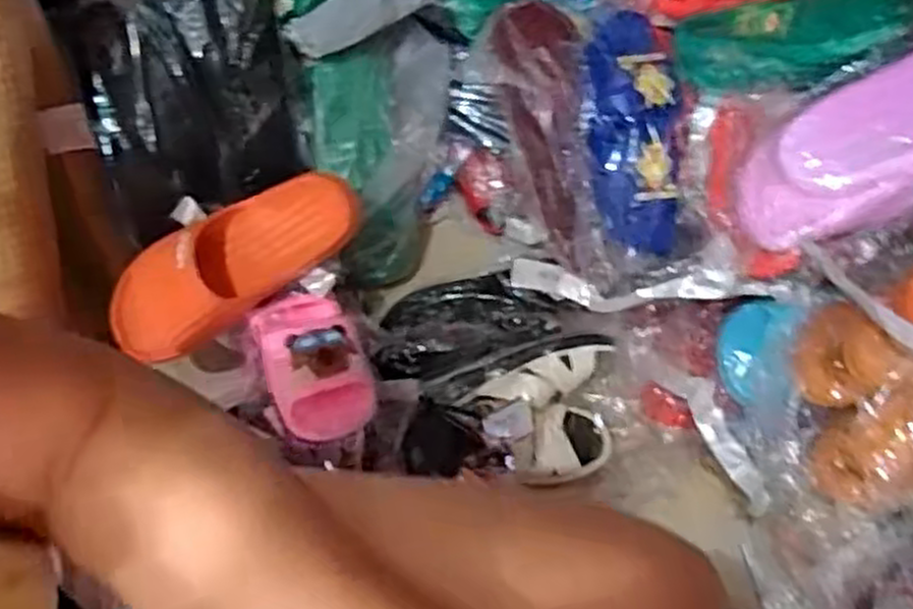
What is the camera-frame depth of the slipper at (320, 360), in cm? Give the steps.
Edge pixels: (289, 293), (340, 446)
Actual span across the line of sight: about 14.6 cm
Apparent span = sqrt((340 - 289)^2 + (446 - 293)^2) = 161 px
Focal length: about 800 px
Depth = focal length * actual span / apparent span = 800 * 14.6 / 161 = 72.5 cm
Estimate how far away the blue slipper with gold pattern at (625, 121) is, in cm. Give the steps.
Edge pixels: (634, 13), (627, 258)
Actual span across the line of sight: about 23.0 cm
Apparent span = sqrt((634 - 627)^2 + (258 - 13)^2) = 245 px
Depth = focal length * actual span / apparent span = 800 * 23.0 / 245 = 75.1 cm
